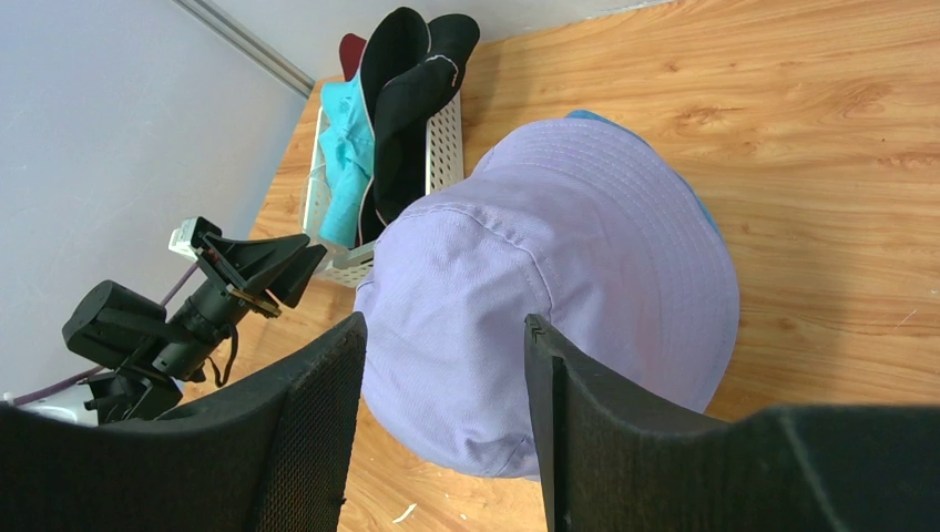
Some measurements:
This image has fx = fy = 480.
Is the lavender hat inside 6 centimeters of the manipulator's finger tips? No.
